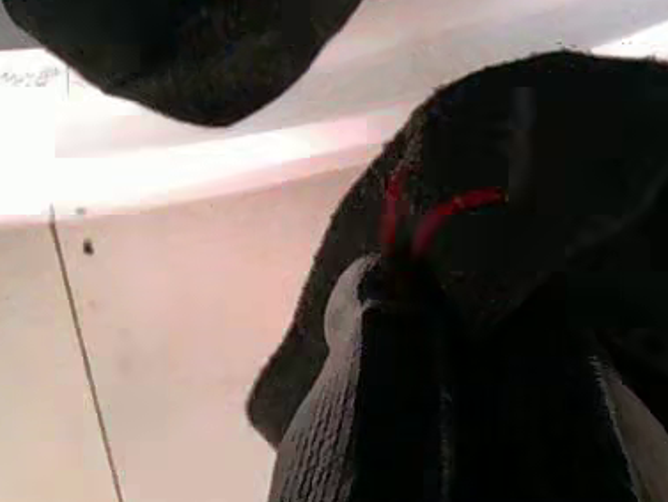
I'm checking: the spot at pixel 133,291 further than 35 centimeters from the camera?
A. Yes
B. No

A

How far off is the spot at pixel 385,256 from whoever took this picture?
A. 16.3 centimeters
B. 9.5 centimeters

B

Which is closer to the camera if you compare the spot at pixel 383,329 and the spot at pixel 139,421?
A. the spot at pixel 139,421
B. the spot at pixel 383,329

B

